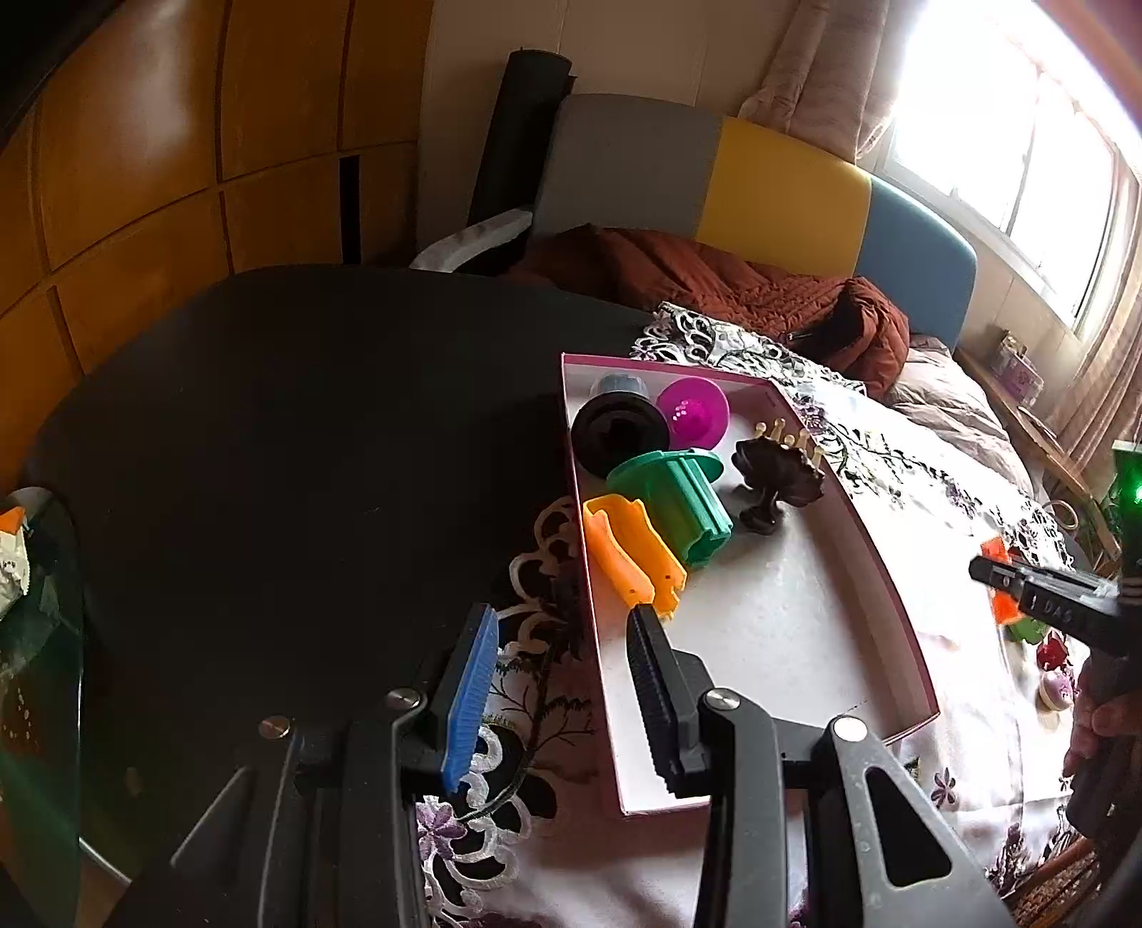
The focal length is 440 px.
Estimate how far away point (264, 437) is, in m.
0.27
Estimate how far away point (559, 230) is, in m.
0.89
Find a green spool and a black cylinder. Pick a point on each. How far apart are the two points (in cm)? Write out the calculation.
Green spool: at (678, 500), depth ~ 22.9 cm
Black cylinder: at (617, 430), depth ~ 25.7 cm
Difference across the image ~ 5.0 cm
Depth difference = 25.7 - 22.9 = 2.8 cm
Distance = sqrt(difference across the image**2 + depth difference**2) = sqrt(5.0**2 + 2.8**2) = 5.7 cm
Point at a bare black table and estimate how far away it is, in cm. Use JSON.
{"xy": [286, 430], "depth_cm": 27.8}
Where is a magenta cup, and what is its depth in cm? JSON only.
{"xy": [692, 409], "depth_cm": 29.5}
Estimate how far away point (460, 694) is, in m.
0.08
